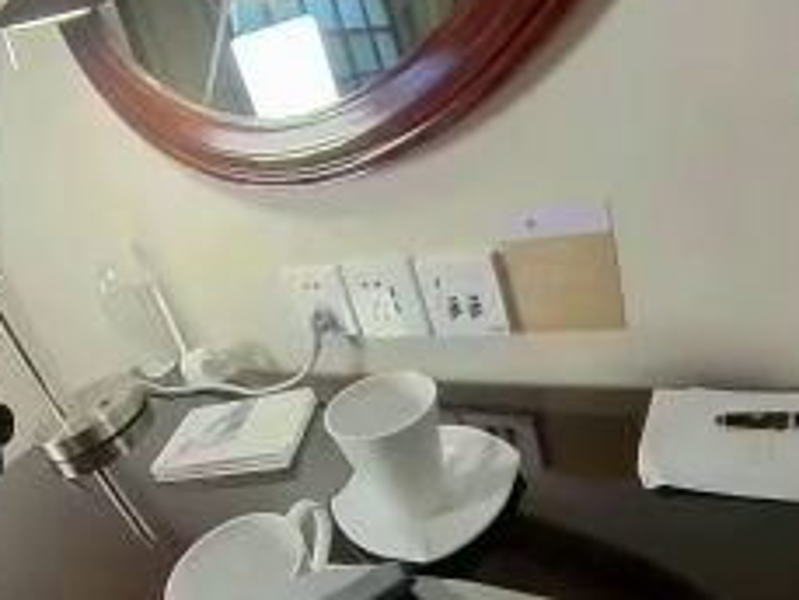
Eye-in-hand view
1. Edge to edge, how wide is the white ceramic cup located at x=385, y=413, in cm? Just the number.
6.6
2. How far is the white saucer located at x=479, y=462 from me, looking through this camera, in cm? Just the number.
41.3
3. How long is the white ceramic cup located at x=385, y=413 physically, in cm? Just the number.
9.7
4. How far from the camera would you say the white ceramic cup located at x=385, y=413 is, in cm? Just the number.
40.2
